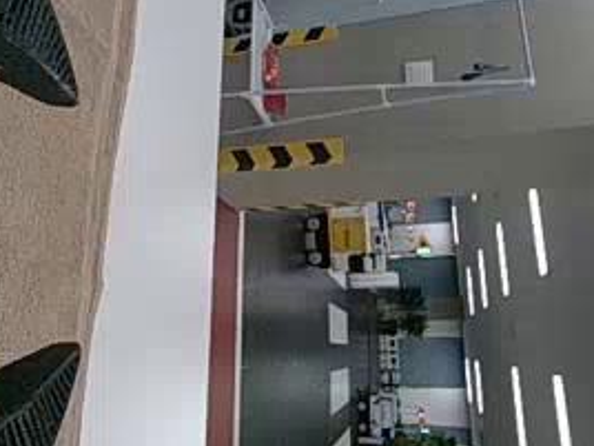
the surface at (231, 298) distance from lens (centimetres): 308
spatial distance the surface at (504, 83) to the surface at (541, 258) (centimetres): 476
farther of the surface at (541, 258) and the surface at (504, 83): surface at (541, 258)
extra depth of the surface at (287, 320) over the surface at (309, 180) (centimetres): 188
